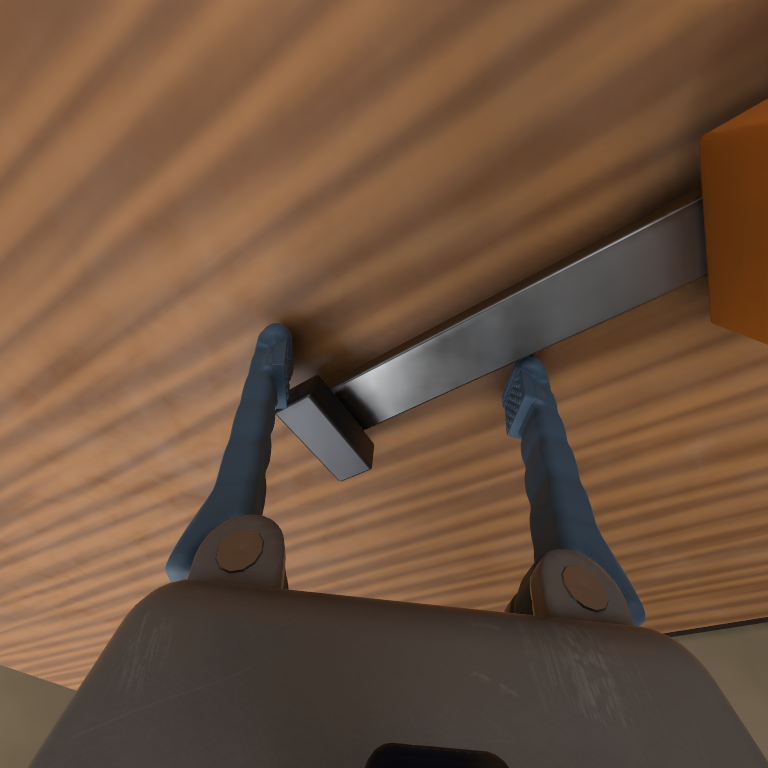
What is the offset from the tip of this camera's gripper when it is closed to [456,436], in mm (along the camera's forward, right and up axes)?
(26, 38, -47)

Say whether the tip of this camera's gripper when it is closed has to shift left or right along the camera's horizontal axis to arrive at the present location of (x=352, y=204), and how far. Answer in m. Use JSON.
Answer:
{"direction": "left", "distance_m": 0.024}

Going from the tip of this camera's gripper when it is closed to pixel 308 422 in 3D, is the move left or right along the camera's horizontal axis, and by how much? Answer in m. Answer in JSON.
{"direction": "left", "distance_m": 0.050}

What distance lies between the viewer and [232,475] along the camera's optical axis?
0.277 ft

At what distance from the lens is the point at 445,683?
4.3 centimetres

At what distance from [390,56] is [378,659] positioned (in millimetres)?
174

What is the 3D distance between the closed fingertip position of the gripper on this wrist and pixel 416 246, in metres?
0.063

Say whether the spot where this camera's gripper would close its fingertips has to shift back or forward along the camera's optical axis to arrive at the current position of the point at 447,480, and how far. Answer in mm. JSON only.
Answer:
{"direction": "forward", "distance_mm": 48}

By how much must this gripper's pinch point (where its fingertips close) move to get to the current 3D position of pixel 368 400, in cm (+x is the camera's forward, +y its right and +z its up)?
(-0.1, -1.9, -2.1)

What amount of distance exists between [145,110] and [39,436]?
0.767ft

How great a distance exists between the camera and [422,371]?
164mm

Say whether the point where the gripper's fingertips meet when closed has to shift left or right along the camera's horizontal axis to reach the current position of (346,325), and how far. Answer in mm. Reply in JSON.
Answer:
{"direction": "left", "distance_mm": 31}

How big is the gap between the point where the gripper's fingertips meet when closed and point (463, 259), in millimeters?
64

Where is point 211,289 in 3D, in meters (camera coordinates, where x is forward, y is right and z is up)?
(0.158, -0.090, 0.049)

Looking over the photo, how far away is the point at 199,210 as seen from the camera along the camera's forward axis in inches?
5.49

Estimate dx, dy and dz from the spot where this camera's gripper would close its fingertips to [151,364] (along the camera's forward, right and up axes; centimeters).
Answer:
(0.7, -15.1, 0.0)

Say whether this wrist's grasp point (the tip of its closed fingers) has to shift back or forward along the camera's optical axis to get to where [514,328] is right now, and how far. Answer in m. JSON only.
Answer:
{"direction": "back", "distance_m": 0.026}

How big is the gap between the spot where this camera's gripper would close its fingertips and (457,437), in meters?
0.067

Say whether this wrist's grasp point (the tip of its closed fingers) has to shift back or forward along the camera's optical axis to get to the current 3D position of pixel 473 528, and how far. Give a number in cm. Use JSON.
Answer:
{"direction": "forward", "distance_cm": 7.6}

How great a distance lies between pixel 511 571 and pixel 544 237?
0.939 ft
